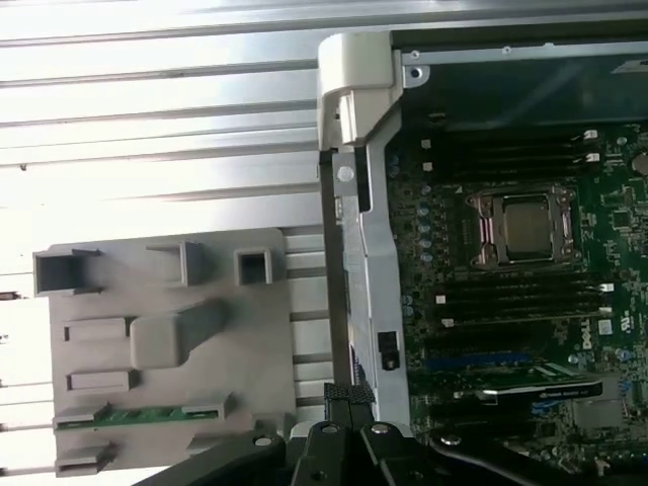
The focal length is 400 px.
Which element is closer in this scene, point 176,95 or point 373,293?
point 373,293

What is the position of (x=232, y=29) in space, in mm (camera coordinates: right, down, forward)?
(-86, -210, 382)

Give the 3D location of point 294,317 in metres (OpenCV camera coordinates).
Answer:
(-0.026, 0.064, 0.373)

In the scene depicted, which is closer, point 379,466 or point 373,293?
point 379,466

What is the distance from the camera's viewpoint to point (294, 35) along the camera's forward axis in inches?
15.03

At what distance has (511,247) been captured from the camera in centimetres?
35.5

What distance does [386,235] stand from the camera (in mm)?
217

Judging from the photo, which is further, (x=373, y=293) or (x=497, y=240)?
(x=497, y=240)

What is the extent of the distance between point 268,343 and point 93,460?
0.174 metres

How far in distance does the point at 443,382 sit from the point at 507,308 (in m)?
0.087

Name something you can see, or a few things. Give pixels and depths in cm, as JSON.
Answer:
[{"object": "gray holder", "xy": [163, 265], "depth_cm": 36.4}]

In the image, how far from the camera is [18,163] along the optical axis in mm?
374

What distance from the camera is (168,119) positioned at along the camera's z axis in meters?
0.377

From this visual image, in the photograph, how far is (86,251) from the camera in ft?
1.139

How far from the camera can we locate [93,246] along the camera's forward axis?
364 millimetres

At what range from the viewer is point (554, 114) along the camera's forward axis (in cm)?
34.0

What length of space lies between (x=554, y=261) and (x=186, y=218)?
0.338 metres

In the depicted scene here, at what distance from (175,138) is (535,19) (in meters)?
0.364
